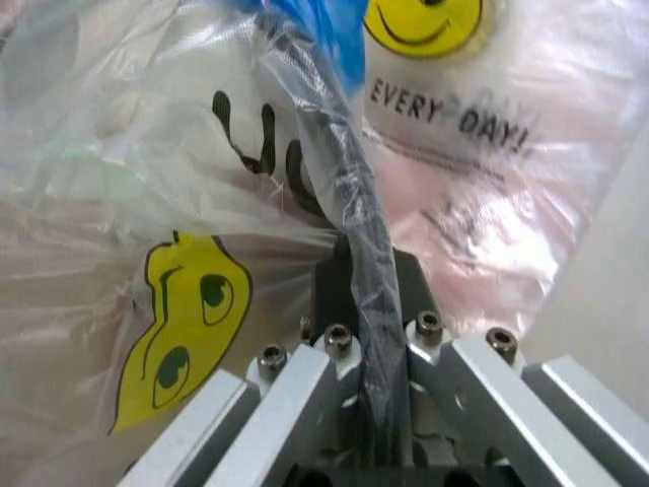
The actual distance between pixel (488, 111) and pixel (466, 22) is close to five centimetres.
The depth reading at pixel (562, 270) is twenty-three centimetres.
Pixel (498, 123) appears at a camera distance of twenty-three centimetres.
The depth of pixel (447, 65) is twenty-four centimetres.
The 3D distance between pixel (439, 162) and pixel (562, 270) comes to ten centimetres.
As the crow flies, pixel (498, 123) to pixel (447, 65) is five centimetres.
